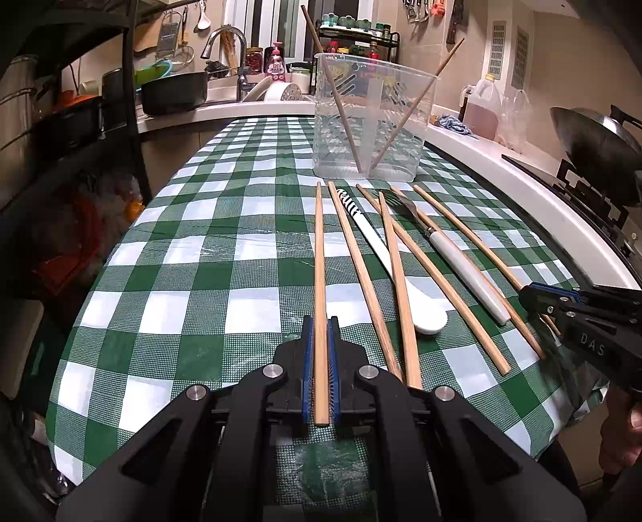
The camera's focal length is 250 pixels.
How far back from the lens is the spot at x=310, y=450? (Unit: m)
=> 0.082 m or so.
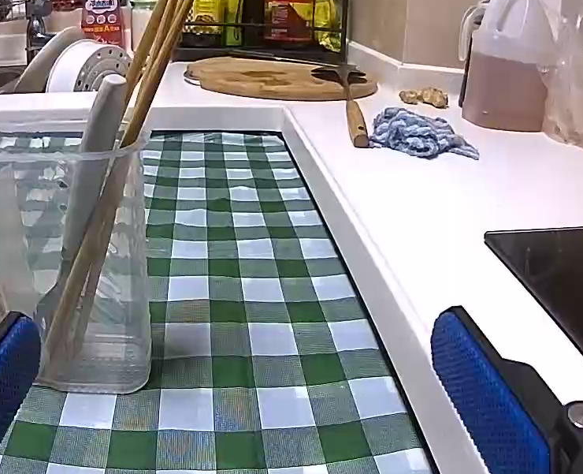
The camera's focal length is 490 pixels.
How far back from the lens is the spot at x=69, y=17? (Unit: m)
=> 1.019 m or so.
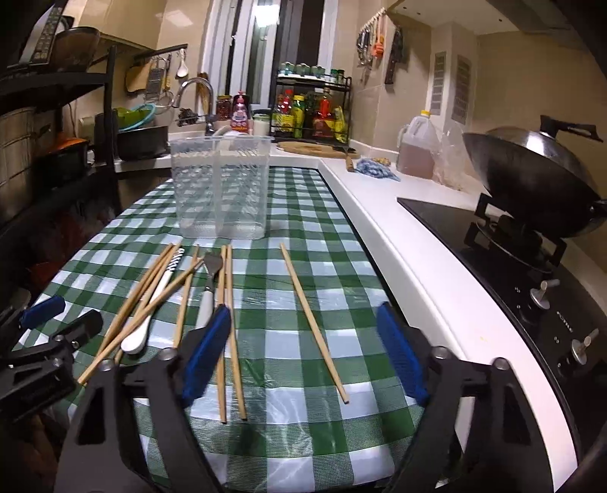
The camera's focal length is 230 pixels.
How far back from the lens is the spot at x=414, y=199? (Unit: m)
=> 0.462 m or so.
